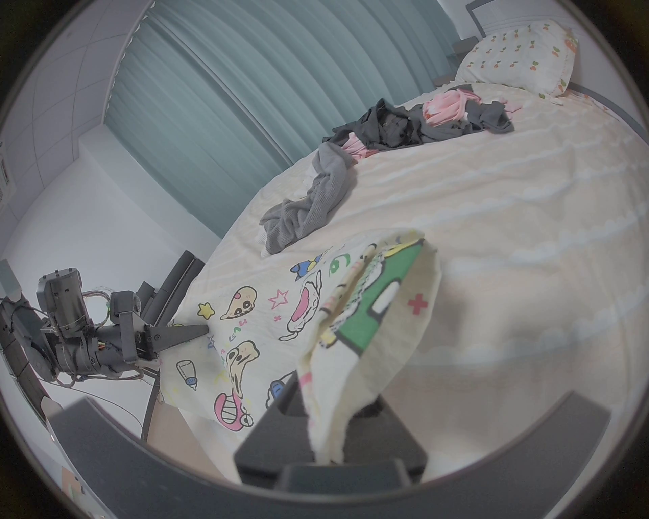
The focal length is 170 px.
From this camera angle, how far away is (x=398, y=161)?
32.1 cm

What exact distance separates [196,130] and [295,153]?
1.02m

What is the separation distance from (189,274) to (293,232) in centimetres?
222.8

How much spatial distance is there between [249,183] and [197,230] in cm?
110.6

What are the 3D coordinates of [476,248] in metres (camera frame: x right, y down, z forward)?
(0.146, -0.011, 0.134)

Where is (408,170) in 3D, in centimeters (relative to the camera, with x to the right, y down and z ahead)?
(15.3, -16.2, 28.0)

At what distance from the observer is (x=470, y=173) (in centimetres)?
18.7

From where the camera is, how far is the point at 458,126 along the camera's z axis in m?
0.24

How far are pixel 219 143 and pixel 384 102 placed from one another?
164.6 cm

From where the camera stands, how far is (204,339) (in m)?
0.16

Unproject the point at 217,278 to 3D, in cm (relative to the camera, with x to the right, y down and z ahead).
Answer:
(-38.0, 6.5, 56.4)

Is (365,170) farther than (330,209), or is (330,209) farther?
(365,170)

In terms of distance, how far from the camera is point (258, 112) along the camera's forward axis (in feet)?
3.56

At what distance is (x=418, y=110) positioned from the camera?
282 millimetres

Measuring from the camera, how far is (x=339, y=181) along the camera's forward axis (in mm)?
327

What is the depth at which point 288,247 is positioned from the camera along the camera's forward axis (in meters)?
0.35

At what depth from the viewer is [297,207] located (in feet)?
1.09

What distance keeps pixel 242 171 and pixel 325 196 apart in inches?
63.29

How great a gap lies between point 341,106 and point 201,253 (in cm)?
227.7

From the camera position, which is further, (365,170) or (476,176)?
(365,170)

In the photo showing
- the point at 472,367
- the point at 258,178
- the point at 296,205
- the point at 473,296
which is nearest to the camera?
the point at 472,367

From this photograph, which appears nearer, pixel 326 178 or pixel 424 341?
pixel 424 341

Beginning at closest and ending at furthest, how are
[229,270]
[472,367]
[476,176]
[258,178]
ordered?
1. [472,367]
2. [476,176]
3. [229,270]
4. [258,178]
